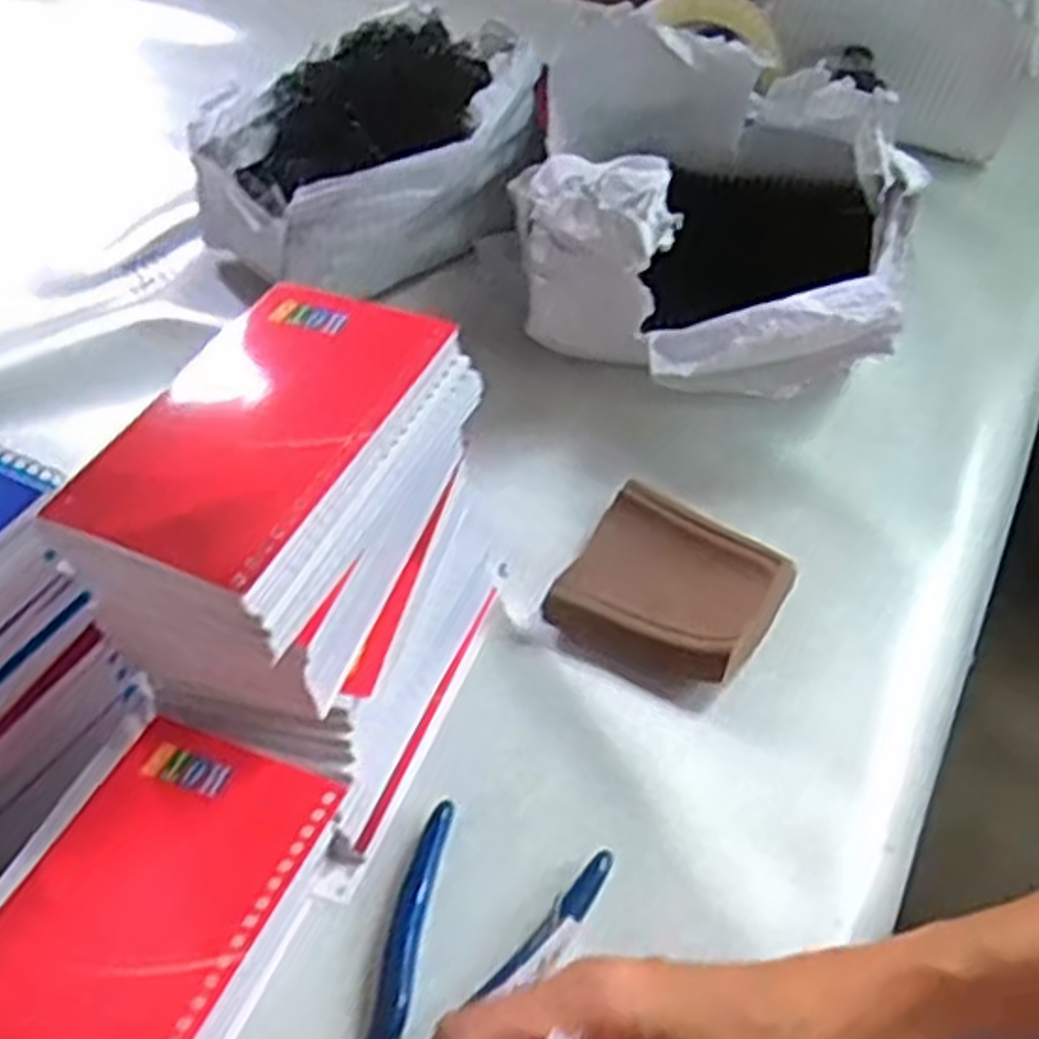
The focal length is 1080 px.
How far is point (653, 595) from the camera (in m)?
0.475
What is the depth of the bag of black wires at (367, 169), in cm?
62.5
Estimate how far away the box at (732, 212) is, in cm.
57.9
